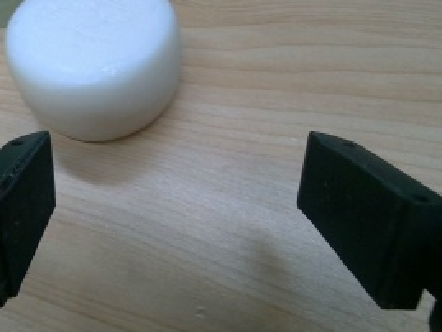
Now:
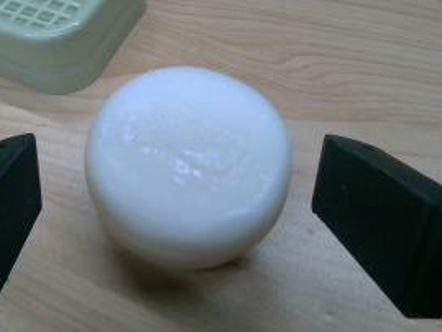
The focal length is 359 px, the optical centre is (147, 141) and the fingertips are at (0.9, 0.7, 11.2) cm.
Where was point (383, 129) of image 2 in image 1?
[282, 27]
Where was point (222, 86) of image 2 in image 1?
out of view
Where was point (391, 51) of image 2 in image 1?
out of view
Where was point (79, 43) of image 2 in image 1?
out of view
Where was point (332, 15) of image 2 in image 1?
out of view
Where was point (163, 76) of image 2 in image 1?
out of view
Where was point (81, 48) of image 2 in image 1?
out of view
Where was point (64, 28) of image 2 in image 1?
out of view
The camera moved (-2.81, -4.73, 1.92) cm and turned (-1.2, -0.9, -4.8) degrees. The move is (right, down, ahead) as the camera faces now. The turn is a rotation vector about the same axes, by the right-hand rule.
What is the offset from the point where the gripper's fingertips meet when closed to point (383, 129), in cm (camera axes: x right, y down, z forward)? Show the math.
Same point in image 1: (282, 27)
Lens distortion: small
Without the rotation = (282, 27) rotated by (1.2, 0.9, 4.8) degrees = (299, 30)
Parallax in y = 30 - 129 = -99 px
Pixels from centre = 30 - 141 = -111 px
Depth = (focal length × move down - pixels from centre × move ahead) / parallax = (359 × (-4.73) - (-111) × 1.92) / (-99) = (-1698.07 - (-213.12)) / (-99) = -1484.95 / (-99) = 15.0 cm
Right of the camera ≈ 10.0 cm
Down from the camera ≈ -0.5 cm
From the fingertips = (right, down, depth) - fingertips = (10.0, -0.5, 15.0) - (0.9, 0.7, 11.2) = (9.1, -1.2, 3.8) cm
Would the fingertips close on that exact spot? no
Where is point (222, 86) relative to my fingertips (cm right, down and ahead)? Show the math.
Same point in image 1: out of view, so can't triangulate
Depth by eye ≈ 11.8 cm
Right of the camera = (x - centre x) × depth / focal length = (222 - 147) × 11.8 / 359 = 2.5 cm
Down from the camera = (y - centre y) × depth / focal length = (86 - 141) × 11.8 / 359 = -1.8 cm
From the fingertips = (right, down, depth) - fingertips = (2.5, -1.8, 11.8) - (0.9, 0.7, 11.2) = (1.6, -2.5, 0.6) cm
Would the fingertips close on that exact spot? no
